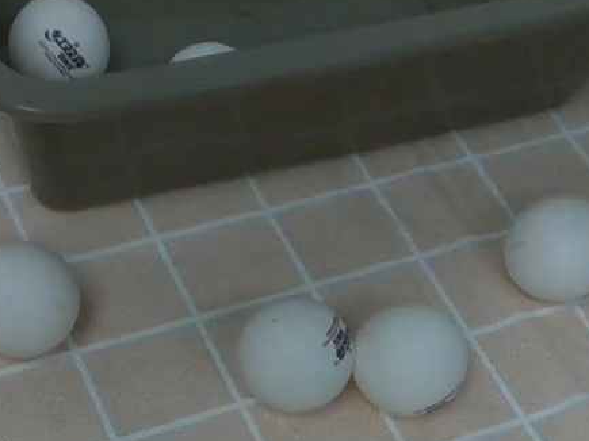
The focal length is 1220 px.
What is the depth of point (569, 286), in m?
0.452
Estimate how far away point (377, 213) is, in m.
0.489
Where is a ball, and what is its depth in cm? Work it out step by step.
Pixel: (20, 287)
Endpoints: (3, 247), (39, 354)
Apparent size = sqrt((39 - 3)^2 + (354 - 247)^2) = 113 px
True size: about 3.8 cm
Distance from the camera = focal length * true size / apparent size = 1220 * 3.8 / 113 = 41.0 cm
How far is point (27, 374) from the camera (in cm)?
42.7
